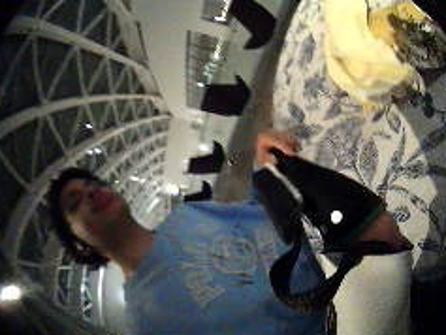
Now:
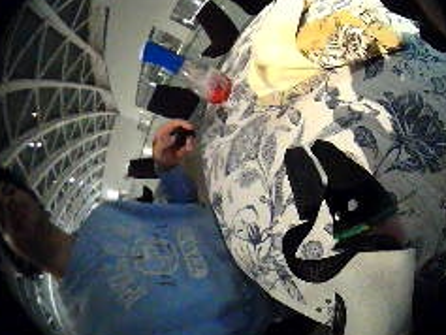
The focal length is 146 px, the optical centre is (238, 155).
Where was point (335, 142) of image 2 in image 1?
[434, 156]
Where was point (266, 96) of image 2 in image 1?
[353, 95]
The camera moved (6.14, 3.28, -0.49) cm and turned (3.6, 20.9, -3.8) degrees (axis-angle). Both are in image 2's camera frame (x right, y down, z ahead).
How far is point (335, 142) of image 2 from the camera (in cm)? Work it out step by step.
Match in image 1: (434, 156)
Lens distortion: too large to triangulate
Estimated depth ≈ 13.3 cm
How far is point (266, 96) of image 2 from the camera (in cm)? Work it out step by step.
Match in image 1: (353, 95)
Lens distortion: too large to triangulate
Estimated depth ≈ 24.9 cm
